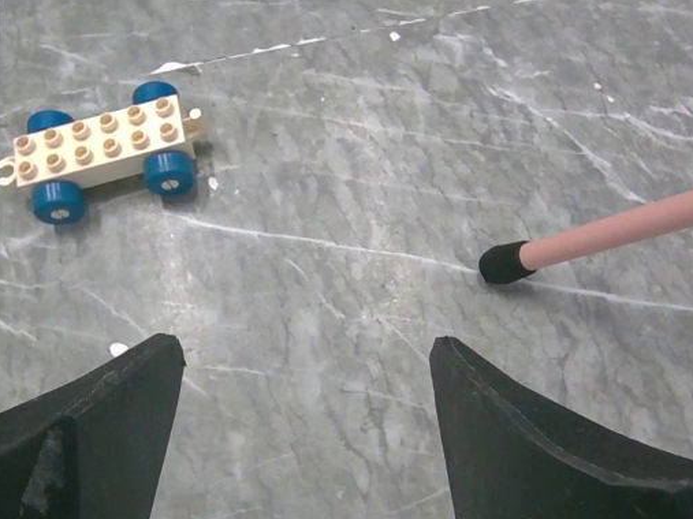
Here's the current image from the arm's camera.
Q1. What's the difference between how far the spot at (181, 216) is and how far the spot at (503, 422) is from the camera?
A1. 24.4 cm

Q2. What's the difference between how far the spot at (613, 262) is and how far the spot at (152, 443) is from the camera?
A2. 18.5 cm

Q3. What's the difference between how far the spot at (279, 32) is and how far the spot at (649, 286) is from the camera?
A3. 6.6 cm

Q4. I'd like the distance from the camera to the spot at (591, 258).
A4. 31.4 cm

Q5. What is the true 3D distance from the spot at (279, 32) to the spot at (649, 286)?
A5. 26.0 cm

